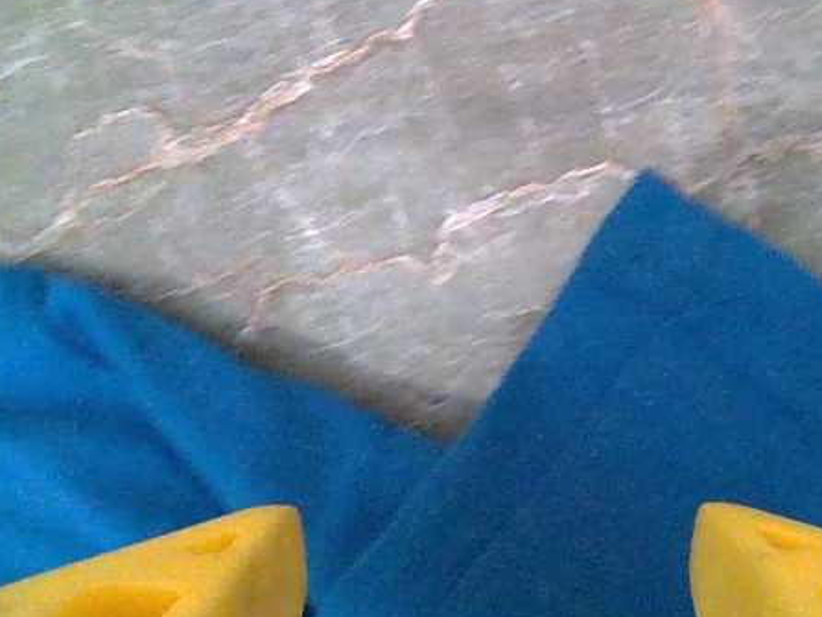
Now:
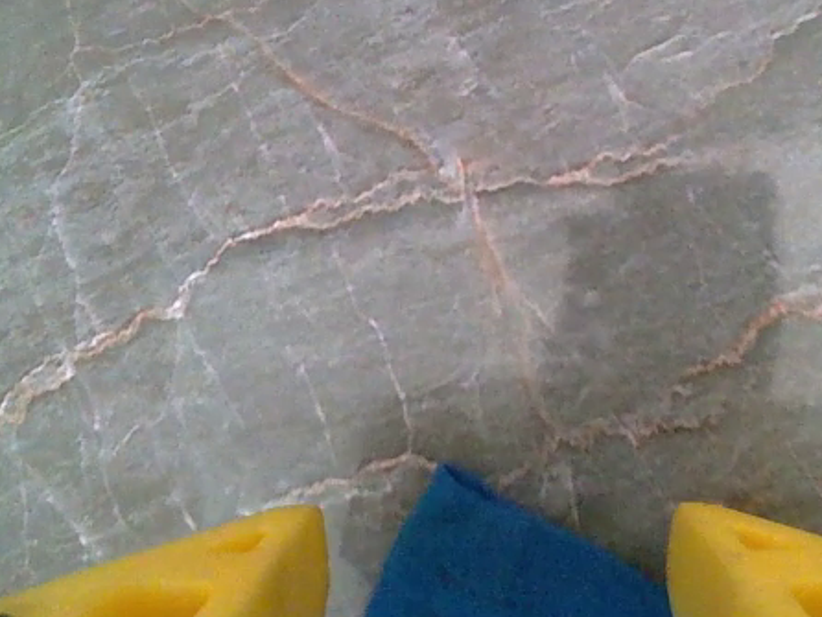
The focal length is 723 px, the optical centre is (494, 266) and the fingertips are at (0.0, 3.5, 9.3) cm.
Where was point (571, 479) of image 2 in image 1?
[755, 190]
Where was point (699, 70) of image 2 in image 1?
out of view
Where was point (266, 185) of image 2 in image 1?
out of view
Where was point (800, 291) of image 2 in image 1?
out of view
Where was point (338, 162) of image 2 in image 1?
out of view
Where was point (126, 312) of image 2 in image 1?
[360, 33]
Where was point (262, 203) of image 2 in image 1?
out of view
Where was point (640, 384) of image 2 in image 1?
out of view
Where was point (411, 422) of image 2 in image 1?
[612, 135]
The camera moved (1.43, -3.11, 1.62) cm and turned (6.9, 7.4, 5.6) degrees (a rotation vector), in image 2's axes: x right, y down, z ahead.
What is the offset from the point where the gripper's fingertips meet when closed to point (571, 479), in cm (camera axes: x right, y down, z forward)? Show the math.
In image 1: (755, 190)
Lens distortion: small
Without the rotation = (755, 190) rotated by (-6.9, -7.4, -5.6) degrees = (648, 259)
Parallax in y = 259 - 479 = -220 px
Pixels from centre = 259 - 266 = -7 px
Depth = (focal length · move down - pixels from centre · move ahead) / parallax = (723 · (-3.11) - (-7) · 1.62) / (-220) = (-2248.53 - (-11.34)) / (-220) = -2237.19 / (-220) = 10.2 cm
Right of the camera = (x - centre x) · depth / focal length = (571 - 494) · 10.2 / 723 = 1.1 cm
Down from the camera = (y - centre y) · depth / focal length = (479 - 266) · 10.2 / 723 = 3.0 cm
Offset = (right, down, depth) - fingertips = (1.1, 3.0, 10.2) - (0.0, 3.5, 9.3) = (1.1, -0.5, 0.9) cm
Would closing now pinch that exact spot? maybe
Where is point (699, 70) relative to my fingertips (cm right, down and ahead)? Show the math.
In image 1: out of view, so can't triangulate
Depth ≈ 9.6 cm
Right of the camera = (x - centre x) · depth / focal length = (699 - 494) · 9.6 / 723 = 2.7 cm
Down from the camera = (y - centre y) · depth / focal length = (70 - 266) · 9.6 / 723 = -2.6 cm
Offset = (right, down, depth) - fingertips = (2.7, -2.6, 9.6) - (0.0, 3.5, 9.3) = (2.7, -6.1, 0.3) cm
Would closing now pinch that exact spot? no
